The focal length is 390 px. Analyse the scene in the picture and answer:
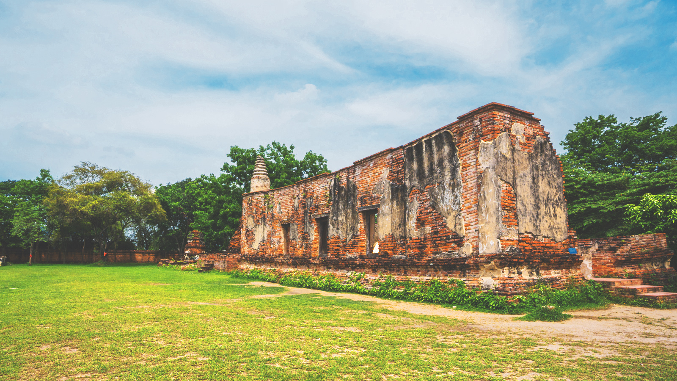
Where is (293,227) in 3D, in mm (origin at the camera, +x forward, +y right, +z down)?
(14289, -1654, 1372)

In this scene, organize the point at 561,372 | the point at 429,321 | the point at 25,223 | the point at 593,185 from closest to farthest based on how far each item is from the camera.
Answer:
1. the point at 561,372
2. the point at 429,321
3. the point at 593,185
4. the point at 25,223

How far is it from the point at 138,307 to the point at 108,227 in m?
25.1

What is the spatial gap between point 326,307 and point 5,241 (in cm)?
3341

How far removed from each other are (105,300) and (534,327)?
26.1ft

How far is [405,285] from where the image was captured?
9.03m

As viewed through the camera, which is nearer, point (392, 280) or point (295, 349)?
point (295, 349)

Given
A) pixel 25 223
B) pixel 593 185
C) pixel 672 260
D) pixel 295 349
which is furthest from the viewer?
pixel 25 223

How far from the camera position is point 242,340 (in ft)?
14.9

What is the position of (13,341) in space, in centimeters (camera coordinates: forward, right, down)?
(438, -369, 171)

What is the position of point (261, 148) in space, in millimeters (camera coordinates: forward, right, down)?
(28484, -5703, -3109)

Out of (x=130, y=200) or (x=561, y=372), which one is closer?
(x=561, y=372)

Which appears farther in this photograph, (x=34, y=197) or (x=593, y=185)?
(x=34, y=197)

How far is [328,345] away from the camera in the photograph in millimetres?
4363

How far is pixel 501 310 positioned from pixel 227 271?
15.0 m

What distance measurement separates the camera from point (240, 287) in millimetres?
11648

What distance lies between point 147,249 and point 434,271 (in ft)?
132

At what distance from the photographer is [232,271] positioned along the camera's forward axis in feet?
58.2

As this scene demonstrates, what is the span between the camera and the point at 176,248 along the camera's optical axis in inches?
1565

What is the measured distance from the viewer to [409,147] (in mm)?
9711

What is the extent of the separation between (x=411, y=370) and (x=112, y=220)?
1148 inches

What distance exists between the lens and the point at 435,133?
8969 mm

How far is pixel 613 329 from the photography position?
536cm
